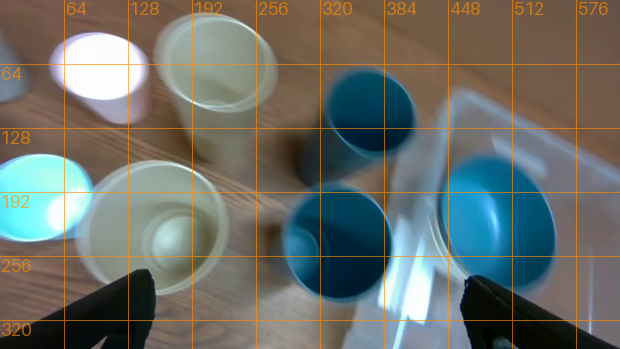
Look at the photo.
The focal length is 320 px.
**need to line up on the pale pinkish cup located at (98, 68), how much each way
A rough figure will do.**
Left: 23 cm and up: 3 cm.

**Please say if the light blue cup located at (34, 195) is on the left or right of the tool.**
Left.

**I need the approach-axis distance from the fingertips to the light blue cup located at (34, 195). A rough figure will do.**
20 cm.

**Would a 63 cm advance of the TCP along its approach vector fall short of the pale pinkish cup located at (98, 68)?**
No.

